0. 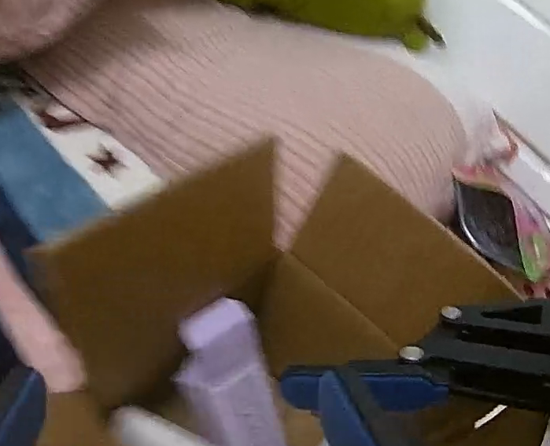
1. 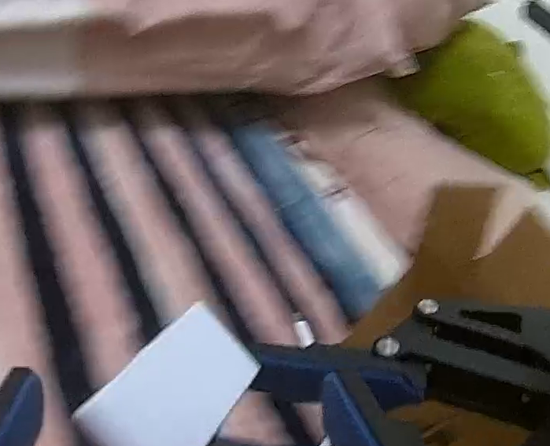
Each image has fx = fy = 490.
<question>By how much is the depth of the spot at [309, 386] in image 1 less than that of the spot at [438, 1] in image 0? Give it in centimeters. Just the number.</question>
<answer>46.2</answer>
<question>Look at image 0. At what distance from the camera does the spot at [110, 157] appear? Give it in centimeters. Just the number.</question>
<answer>43.6</answer>
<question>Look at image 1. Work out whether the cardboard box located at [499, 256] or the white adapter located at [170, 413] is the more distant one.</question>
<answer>cardboard box</answer>
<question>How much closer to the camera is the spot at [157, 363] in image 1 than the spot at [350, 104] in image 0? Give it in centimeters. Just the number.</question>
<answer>31.3</answer>
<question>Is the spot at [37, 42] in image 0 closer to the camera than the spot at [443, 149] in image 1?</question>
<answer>yes</answer>
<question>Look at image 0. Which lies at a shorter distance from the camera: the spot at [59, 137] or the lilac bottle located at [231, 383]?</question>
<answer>lilac bottle located at [231, 383]</answer>
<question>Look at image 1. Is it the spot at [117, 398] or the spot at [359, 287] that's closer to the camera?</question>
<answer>spot at [117, 398]</answer>
